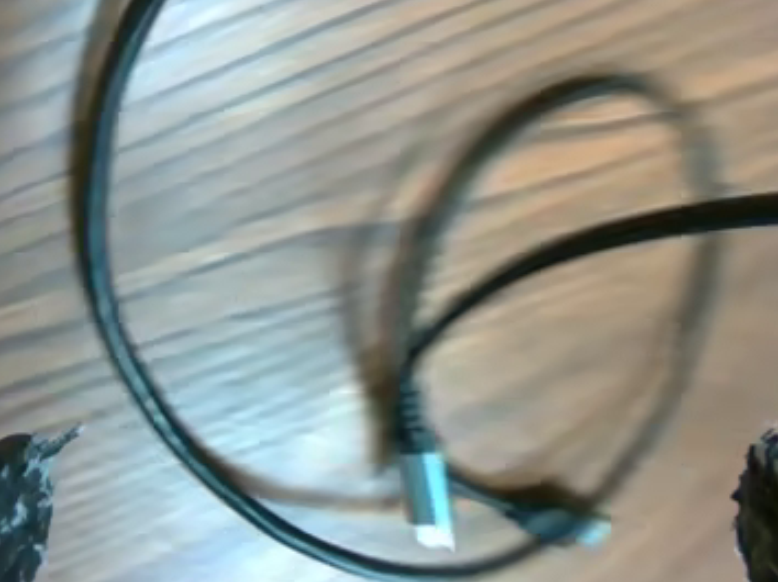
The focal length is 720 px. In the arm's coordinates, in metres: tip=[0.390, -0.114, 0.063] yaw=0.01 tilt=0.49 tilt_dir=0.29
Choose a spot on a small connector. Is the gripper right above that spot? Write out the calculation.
Small connector: at (423, 464)
Going straight down, the gripper lands at: (245, 280)
Error right in the image ≈ 0.043 m
Error up in the image ≈ -0.060 m
Image right, in the arm's axes = (cos(yaw), sin(yaw)) = (cos(0.01), sin(0.01)) = (1.000, 0.010)
Image up, in the arm's axes = (-sin(yaw), cos(yaw)) = (-0.010, 1.000)
Move = error right * image right + error up * image up = 0.043 * (1.000, 0.010) + (-0.060) * (-0.010, 1.000) = (0.044, -0.060) m
Target = tip + move = (0.390, -0.114) + (0.044, -0.060) = (0.434, -0.174) m
Distance to move = sqrt(0.044^2 + (-0.060)^2) = 0.074 m
Lined up (within 0.02 m)? 0.074 >= 0.02, so no
